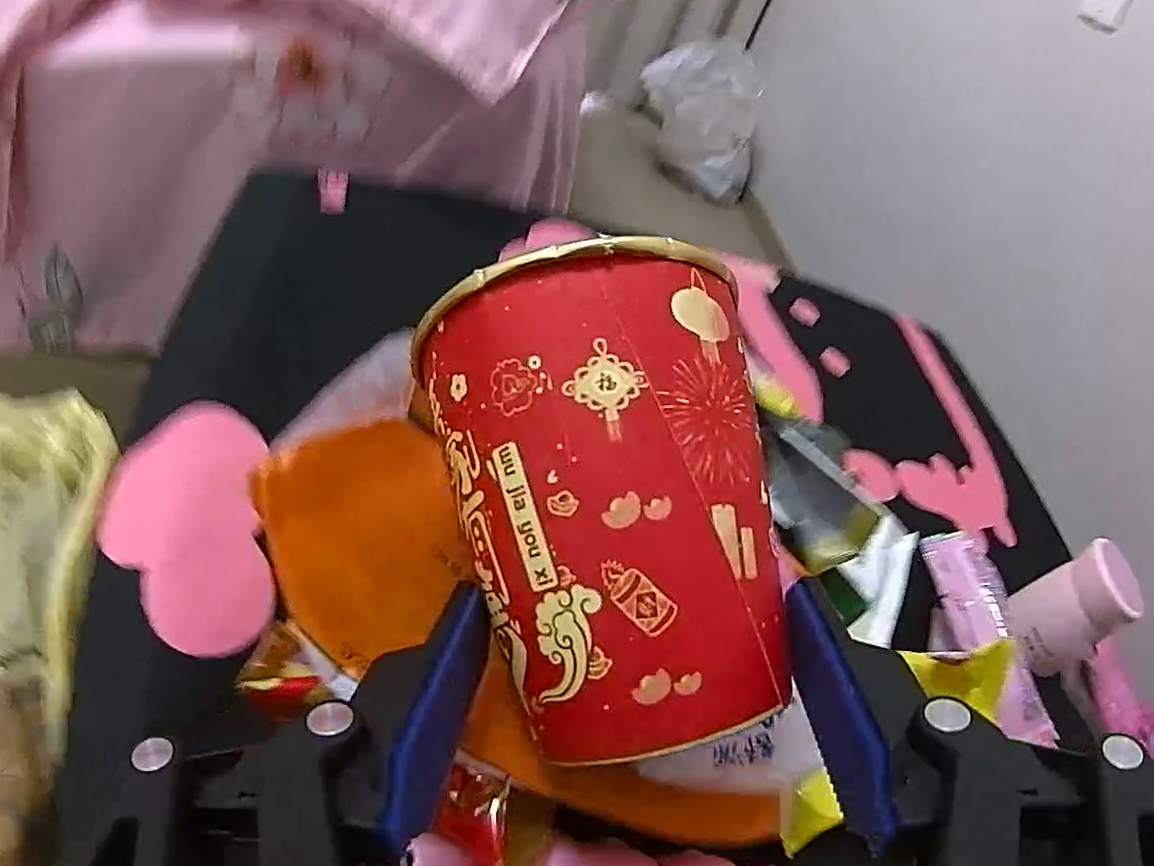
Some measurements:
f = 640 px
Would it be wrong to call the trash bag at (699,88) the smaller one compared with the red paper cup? yes
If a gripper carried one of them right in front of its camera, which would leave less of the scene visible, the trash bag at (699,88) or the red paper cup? the trash bag
